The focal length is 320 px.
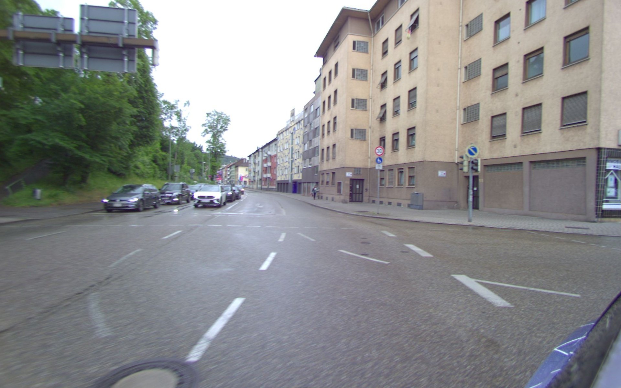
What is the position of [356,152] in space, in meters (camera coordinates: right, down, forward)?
(4.92, -3.59, 31.38)

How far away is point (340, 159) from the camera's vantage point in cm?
3256

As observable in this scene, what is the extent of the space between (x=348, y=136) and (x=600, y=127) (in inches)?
763

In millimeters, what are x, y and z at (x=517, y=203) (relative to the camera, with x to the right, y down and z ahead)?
(12143, 738, 18456)

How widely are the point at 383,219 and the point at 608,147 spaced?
33.3ft

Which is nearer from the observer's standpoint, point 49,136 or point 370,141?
point 49,136

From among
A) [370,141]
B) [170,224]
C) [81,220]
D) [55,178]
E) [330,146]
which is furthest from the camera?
[330,146]

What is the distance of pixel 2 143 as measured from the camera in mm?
20220

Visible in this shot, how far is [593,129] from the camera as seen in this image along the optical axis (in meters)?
14.3

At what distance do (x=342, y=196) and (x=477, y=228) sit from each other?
19.8m

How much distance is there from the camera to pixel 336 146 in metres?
34.0

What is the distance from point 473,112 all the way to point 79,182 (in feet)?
94.6

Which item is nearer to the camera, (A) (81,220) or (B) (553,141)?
(A) (81,220)

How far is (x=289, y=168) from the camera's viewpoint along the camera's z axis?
6755cm

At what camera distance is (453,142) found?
22.9m

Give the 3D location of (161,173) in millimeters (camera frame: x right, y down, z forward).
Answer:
(-21924, -2423, 48726)

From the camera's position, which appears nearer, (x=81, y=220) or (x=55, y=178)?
(x=81, y=220)

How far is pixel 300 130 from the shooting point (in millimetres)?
60832

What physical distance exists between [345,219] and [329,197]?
21.4m

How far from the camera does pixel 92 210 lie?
17149 millimetres

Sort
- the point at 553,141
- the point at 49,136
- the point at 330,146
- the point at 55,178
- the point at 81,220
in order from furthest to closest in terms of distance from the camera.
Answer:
1. the point at 330,146
2. the point at 55,178
3. the point at 49,136
4. the point at 553,141
5. the point at 81,220

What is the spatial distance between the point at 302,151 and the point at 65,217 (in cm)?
4803

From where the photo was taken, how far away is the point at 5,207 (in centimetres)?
1537
